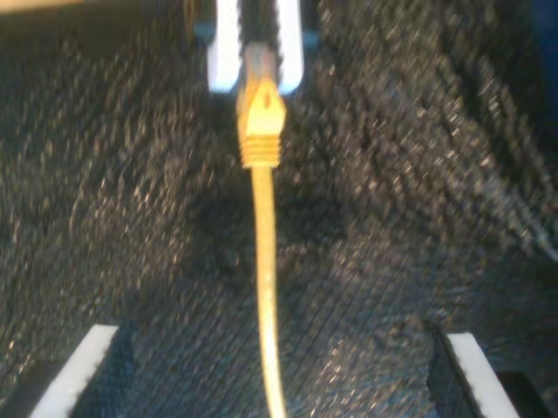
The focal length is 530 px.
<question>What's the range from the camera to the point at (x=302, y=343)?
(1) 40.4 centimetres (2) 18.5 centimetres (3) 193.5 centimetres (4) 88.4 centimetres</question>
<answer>1</answer>
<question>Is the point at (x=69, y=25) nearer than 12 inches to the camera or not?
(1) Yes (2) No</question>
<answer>2</answer>
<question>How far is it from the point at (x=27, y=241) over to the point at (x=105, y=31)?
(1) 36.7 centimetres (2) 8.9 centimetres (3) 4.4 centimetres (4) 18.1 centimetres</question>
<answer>4</answer>
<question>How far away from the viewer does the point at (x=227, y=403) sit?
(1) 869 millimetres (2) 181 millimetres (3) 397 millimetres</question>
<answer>3</answer>
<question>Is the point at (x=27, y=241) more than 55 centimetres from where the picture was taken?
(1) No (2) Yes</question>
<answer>1</answer>
